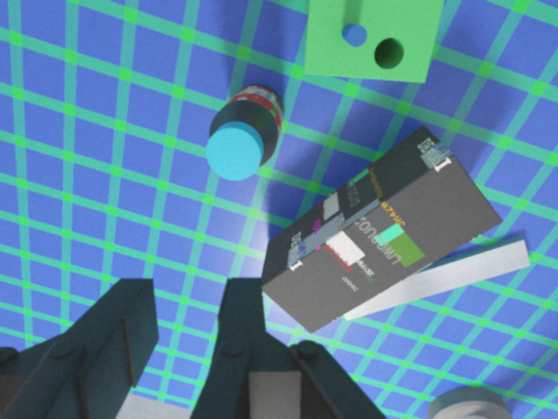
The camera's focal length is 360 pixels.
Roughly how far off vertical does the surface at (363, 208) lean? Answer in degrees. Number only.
0
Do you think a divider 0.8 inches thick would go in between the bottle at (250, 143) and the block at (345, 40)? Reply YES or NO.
YES
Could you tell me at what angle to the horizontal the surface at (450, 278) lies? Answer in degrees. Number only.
0
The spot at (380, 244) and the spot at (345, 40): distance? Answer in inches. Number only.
5.6
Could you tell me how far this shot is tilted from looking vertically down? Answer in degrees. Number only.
28
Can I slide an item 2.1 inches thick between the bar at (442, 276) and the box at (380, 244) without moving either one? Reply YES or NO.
NO
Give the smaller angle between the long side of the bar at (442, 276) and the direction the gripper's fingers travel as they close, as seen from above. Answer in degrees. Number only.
27
